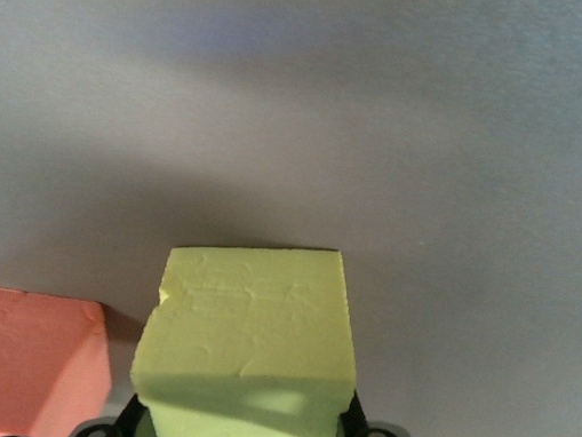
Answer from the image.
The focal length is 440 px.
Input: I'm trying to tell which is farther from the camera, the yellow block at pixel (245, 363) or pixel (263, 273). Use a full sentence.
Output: Of the pair the yellow block at pixel (245, 363) and pixel (263, 273), the one farther out is pixel (263, 273).
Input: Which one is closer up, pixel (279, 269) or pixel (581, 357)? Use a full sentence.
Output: Of pixel (279, 269) and pixel (581, 357), the lower depth value goes to pixel (279, 269).
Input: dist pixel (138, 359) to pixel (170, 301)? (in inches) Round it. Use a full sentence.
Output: A string stretched from pixel (138, 359) to pixel (170, 301) would measure 1 in.
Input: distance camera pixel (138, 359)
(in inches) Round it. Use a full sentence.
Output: From the lens, pixel (138, 359) is about 5 in away.
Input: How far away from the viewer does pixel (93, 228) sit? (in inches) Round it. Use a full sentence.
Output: The distance between the lens and pixel (93, 228) is 6 in.
